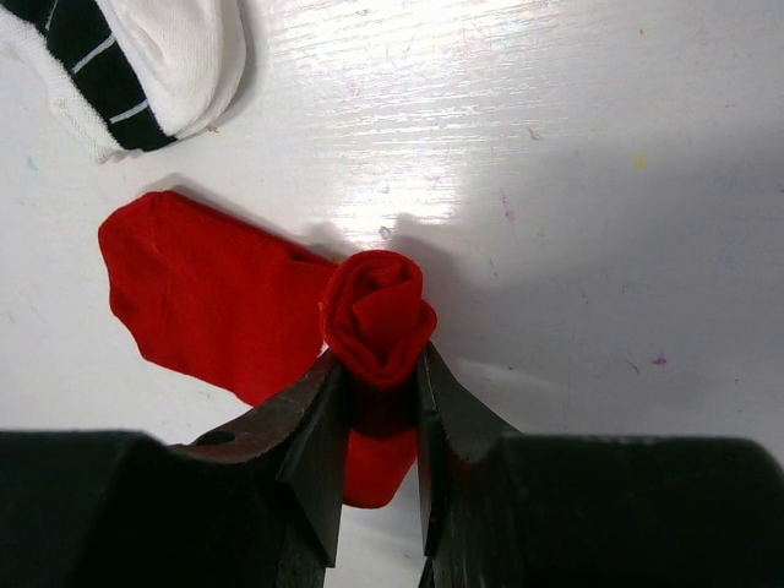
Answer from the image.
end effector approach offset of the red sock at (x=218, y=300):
1 inch.
